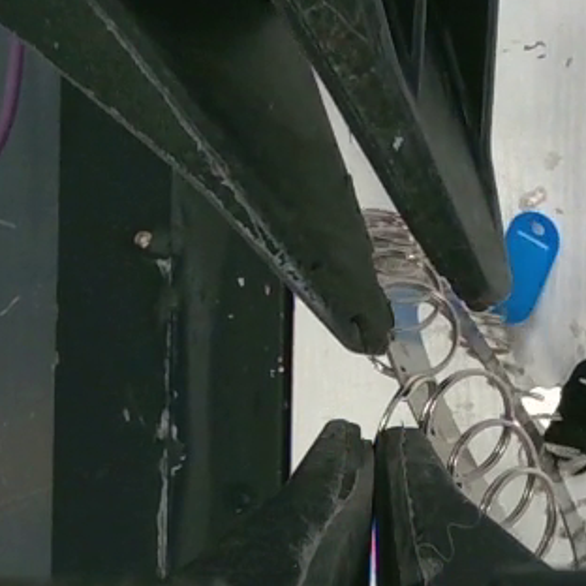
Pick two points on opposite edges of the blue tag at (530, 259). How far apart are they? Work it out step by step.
Actual size ≈ 4.2 cm
Edge pixels: (526, 317), (534, 213)
Size in the image = √((534 - 526)² + (317 - 213)²) = 104 px
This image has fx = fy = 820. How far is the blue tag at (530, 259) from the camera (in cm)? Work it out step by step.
Depth = focal length · actual size / size in the image = 820 · 4.2 / 104 = 33.1 cm
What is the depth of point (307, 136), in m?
0.140
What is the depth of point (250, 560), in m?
0.084
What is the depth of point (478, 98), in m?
0.142
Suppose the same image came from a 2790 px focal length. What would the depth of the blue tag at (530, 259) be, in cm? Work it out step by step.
Depth = focal length · actual size / size in the image = 2790 · 4.2 / 104 = 112.7 cm
